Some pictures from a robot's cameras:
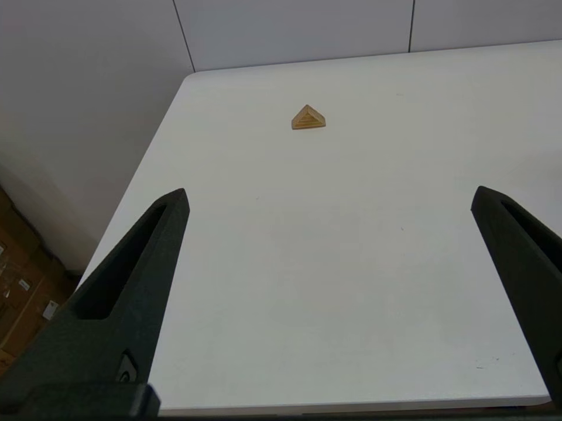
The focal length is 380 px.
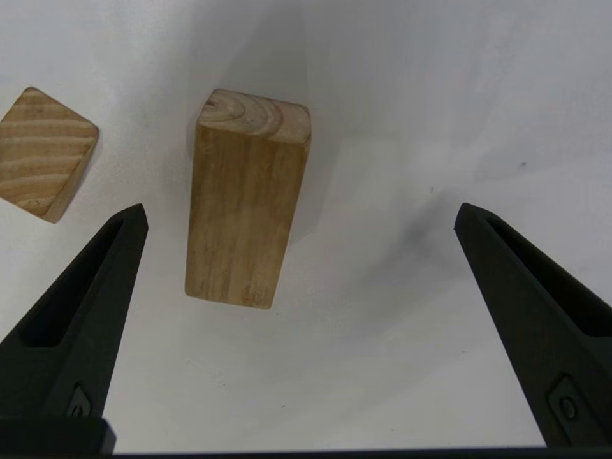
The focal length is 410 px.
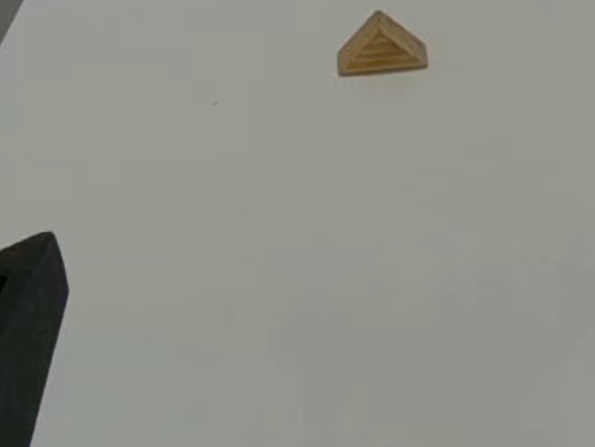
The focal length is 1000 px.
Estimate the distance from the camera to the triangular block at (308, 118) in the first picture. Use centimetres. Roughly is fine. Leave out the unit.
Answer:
52
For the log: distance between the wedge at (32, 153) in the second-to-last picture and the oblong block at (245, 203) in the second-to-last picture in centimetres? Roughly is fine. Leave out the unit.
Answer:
7
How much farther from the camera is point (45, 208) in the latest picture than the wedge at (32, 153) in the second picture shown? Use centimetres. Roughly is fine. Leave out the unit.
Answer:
36
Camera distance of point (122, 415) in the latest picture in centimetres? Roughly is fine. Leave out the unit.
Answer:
38
